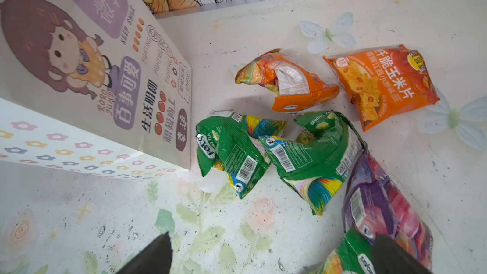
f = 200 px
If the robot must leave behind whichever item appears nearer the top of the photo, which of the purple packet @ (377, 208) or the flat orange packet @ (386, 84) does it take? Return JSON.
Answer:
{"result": "the purple packet"}
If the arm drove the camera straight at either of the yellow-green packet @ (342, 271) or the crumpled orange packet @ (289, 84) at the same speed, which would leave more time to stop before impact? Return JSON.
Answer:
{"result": "the crumpled orange packet"}
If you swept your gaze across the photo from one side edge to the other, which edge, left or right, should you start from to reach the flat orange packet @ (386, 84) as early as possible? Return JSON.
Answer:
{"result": "right"}
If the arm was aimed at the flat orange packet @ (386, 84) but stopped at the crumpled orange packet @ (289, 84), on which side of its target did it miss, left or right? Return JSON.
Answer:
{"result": "left"}
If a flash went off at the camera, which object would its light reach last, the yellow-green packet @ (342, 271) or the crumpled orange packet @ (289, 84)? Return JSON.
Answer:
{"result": "the crumpled orange packet"}
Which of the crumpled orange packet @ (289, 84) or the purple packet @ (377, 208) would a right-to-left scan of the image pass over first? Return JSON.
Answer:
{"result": "the purple packet"}
